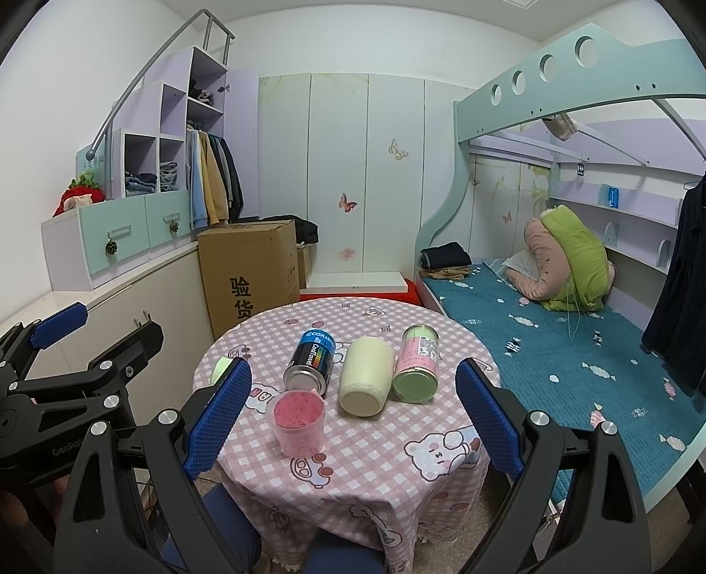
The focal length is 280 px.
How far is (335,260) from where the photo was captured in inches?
77.45

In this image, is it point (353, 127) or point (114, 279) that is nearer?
point (114, 279)

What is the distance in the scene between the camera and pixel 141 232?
2.928 ft

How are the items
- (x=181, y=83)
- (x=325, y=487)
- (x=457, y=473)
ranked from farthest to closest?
(x=181, y=83) → (x=457, y=473) → (x=325, y=487)

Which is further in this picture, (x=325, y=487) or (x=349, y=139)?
(x=349, y=139)

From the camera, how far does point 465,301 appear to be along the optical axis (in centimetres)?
139.7

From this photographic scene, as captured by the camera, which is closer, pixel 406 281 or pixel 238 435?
pixel 238 435

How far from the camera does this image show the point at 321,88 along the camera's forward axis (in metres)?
1.53

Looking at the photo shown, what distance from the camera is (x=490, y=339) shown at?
3.443 ft

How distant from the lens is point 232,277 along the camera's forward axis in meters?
1.25

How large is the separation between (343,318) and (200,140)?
1.32m

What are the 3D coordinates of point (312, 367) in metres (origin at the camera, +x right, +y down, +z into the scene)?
(-0.057, 0.113, 0.377)

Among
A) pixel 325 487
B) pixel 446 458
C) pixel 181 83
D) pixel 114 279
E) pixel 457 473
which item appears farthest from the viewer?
pixel 181 83

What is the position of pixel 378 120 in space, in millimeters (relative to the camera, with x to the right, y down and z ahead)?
(171, -1119, 1629)

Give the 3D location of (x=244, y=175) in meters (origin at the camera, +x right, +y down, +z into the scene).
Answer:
(-0.732, -0.750, 1.670)

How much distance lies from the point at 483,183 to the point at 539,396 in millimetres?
1578

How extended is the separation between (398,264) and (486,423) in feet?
6.37

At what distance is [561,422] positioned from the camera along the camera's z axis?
1.857 ft

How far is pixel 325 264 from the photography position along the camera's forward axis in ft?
6.47

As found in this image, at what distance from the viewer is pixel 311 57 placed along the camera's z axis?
4.733 ft

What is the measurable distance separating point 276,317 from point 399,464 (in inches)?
18.59

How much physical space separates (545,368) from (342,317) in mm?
789

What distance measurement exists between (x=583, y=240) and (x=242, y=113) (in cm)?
228.0
